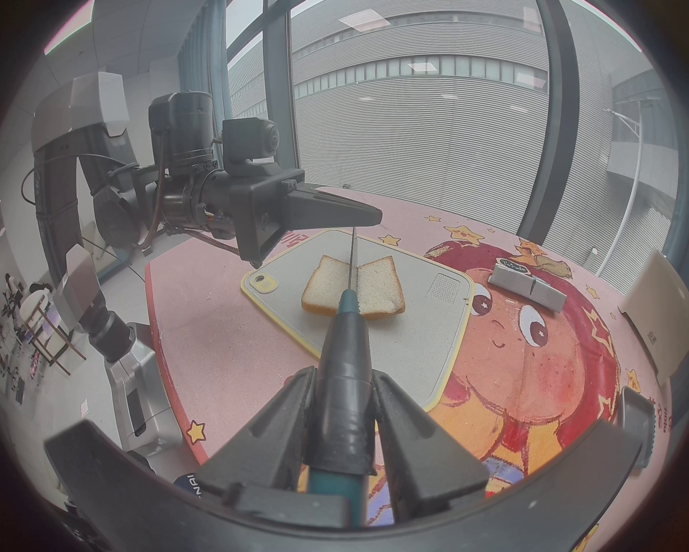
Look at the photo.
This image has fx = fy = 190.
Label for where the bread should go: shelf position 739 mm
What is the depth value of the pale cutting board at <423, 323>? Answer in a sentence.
I'd say 6.9 inches.

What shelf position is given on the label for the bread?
739 mm

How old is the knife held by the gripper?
The photo can't show how old the knife is.

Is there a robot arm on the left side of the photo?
Yes, there is a robot arm on the left.

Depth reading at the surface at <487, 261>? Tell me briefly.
About 10.4 inches.

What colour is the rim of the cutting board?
Yellow

